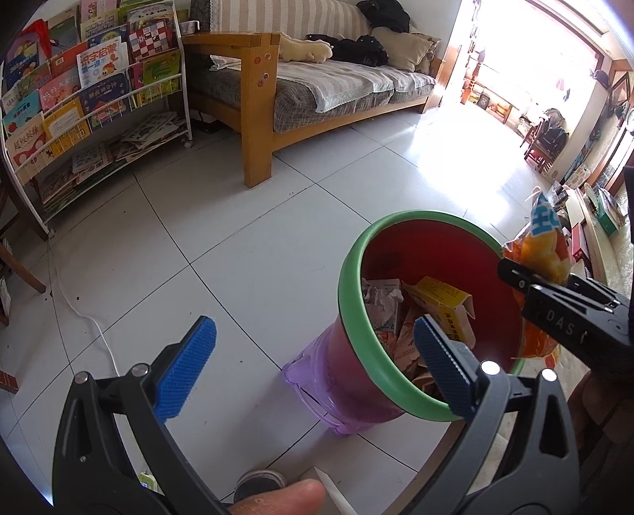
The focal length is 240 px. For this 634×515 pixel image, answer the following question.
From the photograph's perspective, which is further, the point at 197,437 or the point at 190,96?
the point at 190,96

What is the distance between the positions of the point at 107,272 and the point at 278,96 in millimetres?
857

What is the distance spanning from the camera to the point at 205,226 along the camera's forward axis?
800mm

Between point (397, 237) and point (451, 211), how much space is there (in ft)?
3.161

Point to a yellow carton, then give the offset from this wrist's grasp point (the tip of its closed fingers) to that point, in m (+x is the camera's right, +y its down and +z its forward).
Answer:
(443, 305), offset (0.148, 0.030, 0.118)

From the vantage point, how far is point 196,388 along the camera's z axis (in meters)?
0.504

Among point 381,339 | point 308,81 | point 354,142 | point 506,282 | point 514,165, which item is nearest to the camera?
point 506,282

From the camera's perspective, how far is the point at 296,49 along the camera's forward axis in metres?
0.943

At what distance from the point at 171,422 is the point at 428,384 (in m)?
0.620

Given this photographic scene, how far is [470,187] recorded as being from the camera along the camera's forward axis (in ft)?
4.081

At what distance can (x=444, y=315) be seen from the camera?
25.2 centimetres

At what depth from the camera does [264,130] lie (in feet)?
2.538

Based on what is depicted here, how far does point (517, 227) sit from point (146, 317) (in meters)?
1.883

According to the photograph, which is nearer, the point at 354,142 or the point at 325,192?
the point at 325,192

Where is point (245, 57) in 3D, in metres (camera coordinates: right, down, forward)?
(-0.203, -0.555, 0.523)

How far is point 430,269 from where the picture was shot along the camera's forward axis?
0.344 m

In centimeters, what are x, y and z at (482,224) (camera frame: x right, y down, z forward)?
(86.8, -12.9, 105.9)

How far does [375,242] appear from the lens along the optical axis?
26.8cm
